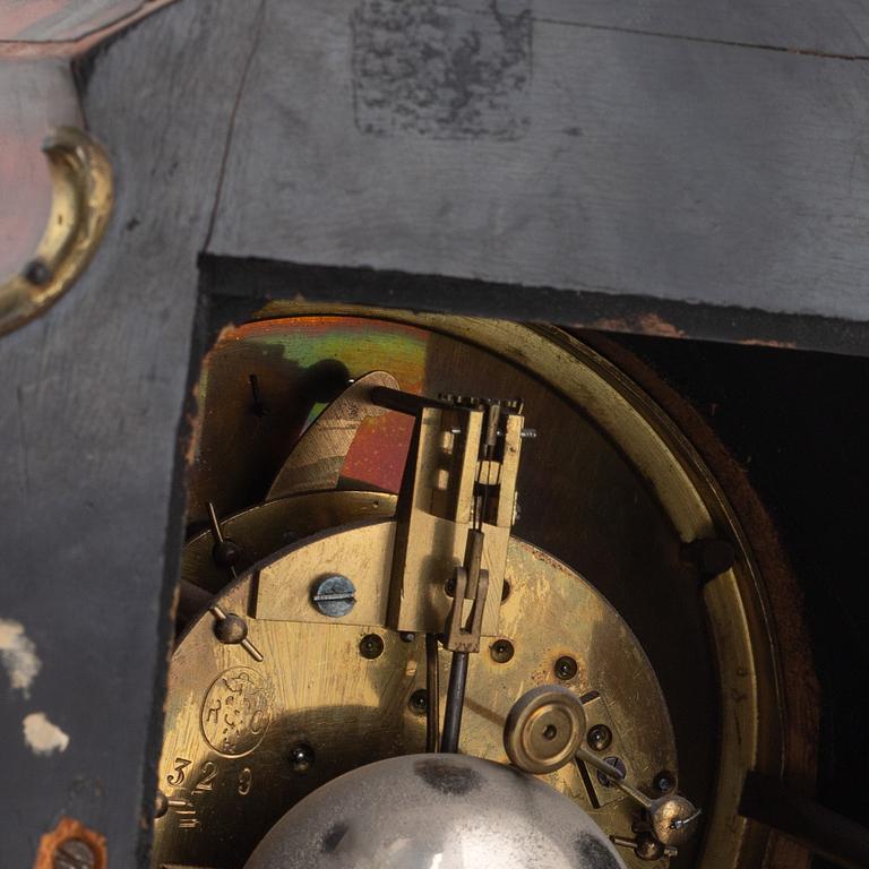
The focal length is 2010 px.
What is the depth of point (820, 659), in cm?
36.6
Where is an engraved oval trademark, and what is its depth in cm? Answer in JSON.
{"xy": [237, 712], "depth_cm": 32.2}
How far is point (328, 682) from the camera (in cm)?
32.8
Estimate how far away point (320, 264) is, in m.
0.25
